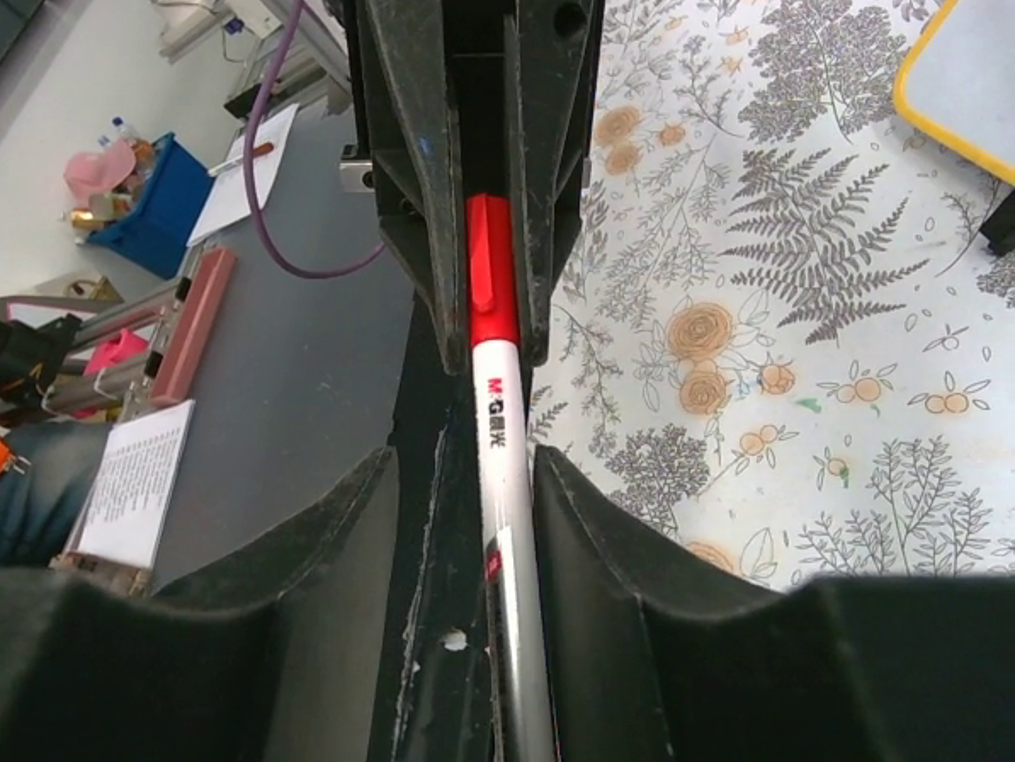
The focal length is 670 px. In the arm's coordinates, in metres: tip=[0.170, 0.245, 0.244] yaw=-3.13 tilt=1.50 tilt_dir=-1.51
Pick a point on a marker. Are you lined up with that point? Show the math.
Marker: at (526, 749)
Where the gripper would land, going straight down: (739, 656)
Gap right in the picture ≈ 0.014 m (measured parallel to the ground, though from here the point appears left of the landing spot)
Gap up in the picture ≈ -0.058 m
Picture right, in the arm's axes = (cos(yaw), sin(yaw)) = (cos(-3.13), sin(-3.13)) = (-1.000, -0.012)
Picture up, in the arm's axes = (-sin(yaw), cos(yaw)) = (0.012, -1.000)
Move = gap right · picture right + gap up · picture up = 0.014 · (-1.000, -0.012) + (-0.058) · (0.012, -1.000) = (-0.015, 0.058) m
New position = tip + move = (0.170, 0.245) + (-0.015, 0.058) = (0.155, 0.303) m
Length of the move = √((-0.015)² + 0.058²) = 0.060 m
Lined up (within 0.02 m)? 0.060 ≥ 0.02, so no
